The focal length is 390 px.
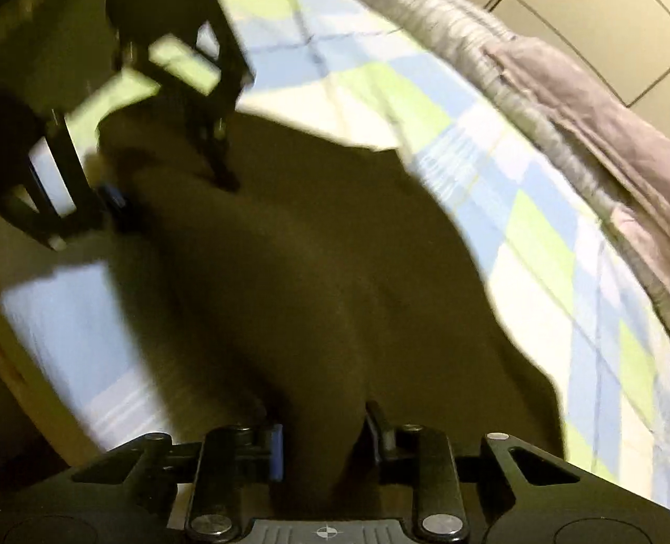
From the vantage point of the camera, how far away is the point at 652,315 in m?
0.622

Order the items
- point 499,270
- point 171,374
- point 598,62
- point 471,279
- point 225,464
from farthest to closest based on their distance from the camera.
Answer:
point 598,62
point 499,270
point 471,279
point 171,374
point 225,464

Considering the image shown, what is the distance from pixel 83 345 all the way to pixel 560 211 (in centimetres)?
65.6

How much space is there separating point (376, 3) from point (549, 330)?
0.667 metres

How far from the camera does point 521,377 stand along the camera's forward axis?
25.8 cm

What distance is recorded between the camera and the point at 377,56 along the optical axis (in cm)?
52.3

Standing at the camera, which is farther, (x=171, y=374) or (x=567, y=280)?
(x=567, y=280)

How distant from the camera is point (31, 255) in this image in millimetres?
170

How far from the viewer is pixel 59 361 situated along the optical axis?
0.153 meters

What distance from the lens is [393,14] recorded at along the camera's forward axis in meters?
0.645

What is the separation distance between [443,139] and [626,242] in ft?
1.612

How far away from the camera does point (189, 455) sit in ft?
0.266

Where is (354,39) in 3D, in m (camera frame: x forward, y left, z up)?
(0.522, -0.032, 0.356)

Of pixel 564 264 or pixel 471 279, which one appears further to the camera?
pixel 564 264

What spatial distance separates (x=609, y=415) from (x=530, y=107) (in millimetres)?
563

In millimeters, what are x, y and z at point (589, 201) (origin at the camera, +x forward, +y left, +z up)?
(663, -509, 156)

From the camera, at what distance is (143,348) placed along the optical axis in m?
0.173

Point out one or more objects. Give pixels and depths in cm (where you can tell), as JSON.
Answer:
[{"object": "dark garment", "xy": [306, 289]}, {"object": "bed", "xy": [537, 248], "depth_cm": 46.2}]
